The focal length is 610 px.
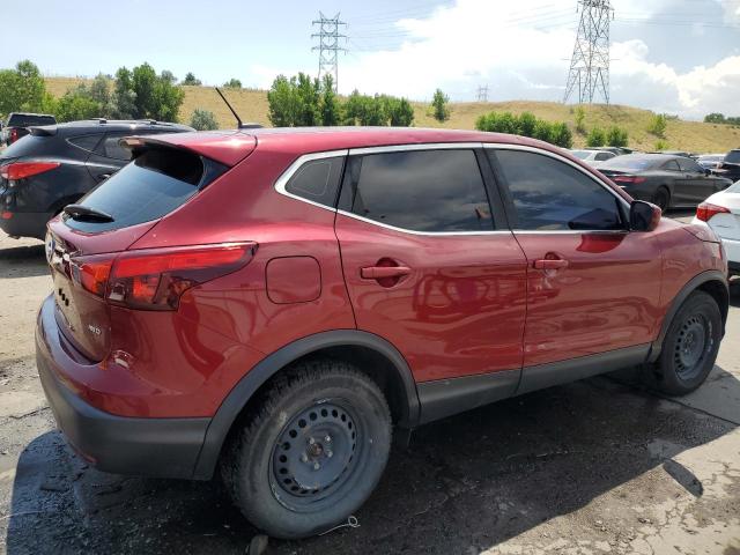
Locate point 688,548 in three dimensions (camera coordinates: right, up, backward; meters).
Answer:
(1.38, -1.18, -2.65)

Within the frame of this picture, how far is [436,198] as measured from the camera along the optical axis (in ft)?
9.63

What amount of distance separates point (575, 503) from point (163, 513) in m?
1.94

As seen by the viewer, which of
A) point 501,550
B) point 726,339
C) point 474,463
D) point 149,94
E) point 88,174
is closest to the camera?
point 501,550

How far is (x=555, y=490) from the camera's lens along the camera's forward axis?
3053 mm

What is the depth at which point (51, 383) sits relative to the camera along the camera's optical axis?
8.30 ft

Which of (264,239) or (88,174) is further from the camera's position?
(88,174)

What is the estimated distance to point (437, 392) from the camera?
9.48 ft

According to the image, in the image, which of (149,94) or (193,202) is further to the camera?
(149,94)

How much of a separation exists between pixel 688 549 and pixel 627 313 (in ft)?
4.54

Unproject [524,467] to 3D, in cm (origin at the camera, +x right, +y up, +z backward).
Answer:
(83, -102, -327)

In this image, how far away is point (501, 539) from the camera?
2.67 m

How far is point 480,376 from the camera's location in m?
3.03

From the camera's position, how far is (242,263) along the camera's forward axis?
2279 mm

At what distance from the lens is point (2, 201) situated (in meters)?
7.21

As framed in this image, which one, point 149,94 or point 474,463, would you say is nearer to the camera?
point 474,463

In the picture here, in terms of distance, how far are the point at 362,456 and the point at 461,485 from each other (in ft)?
2.12

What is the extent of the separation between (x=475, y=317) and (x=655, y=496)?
129cm

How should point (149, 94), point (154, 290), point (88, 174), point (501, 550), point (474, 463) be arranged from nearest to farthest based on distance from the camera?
point (154, 290), point (501, 550), point (474, 463), point (88, 174), point (149, 94)

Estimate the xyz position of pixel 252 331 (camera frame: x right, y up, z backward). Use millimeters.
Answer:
(-444, -203, -2305)

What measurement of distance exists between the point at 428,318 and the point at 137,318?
1.24 metres

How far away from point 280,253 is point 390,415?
952 mm

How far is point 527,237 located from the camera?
315cm
